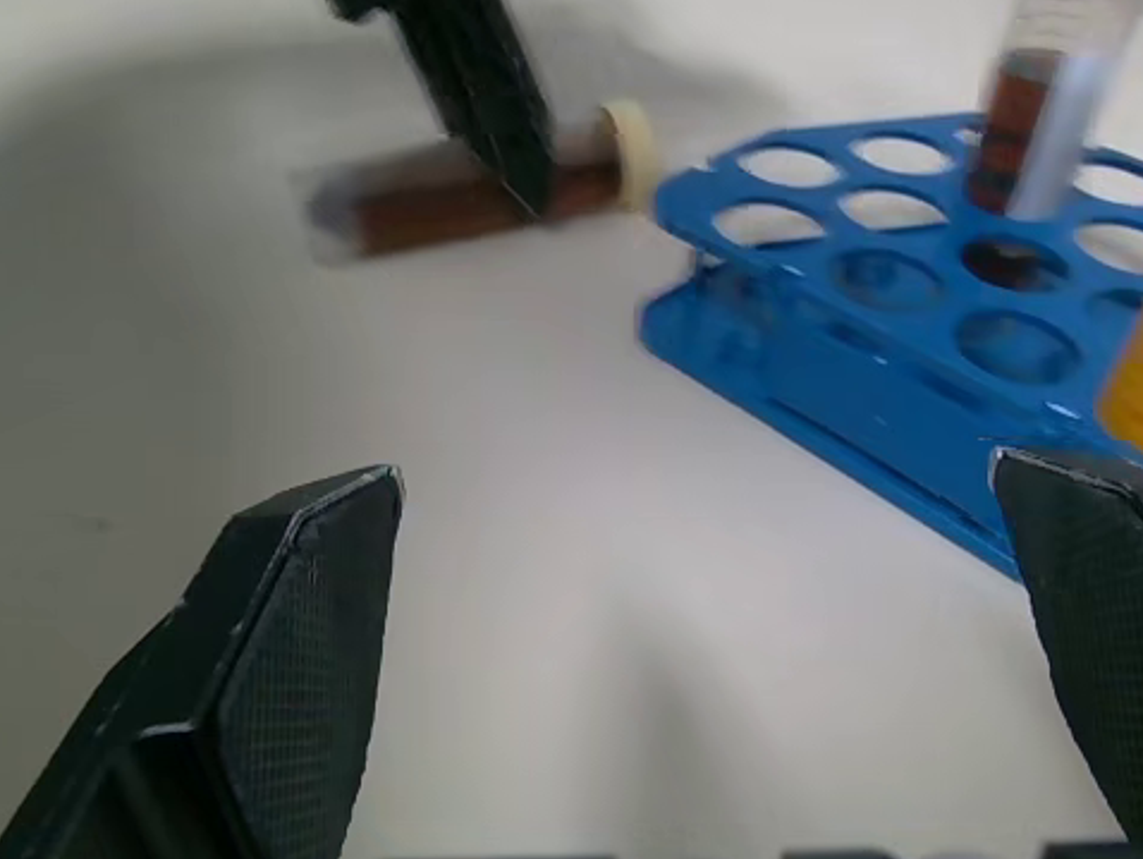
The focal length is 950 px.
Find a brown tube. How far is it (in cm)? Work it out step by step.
Location: (429, 197)
Edges: (308, 215), (649, 151)
Apparent size = sqrt((649 - 308)^2 + (215 - 151)^2) = 347 px
True size ≈ 10.9 cm
Depth = focal length * true size / apparent size = 950 * 10.9 / 347 = 29.8 cm
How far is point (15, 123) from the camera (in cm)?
34.1
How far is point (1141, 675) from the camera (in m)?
0.075
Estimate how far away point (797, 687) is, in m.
0.189
